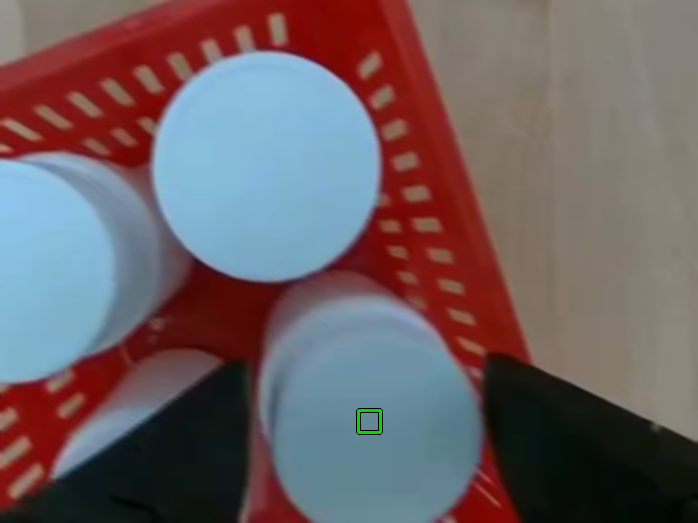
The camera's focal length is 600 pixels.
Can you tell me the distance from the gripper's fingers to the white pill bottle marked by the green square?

About 15 millimeters

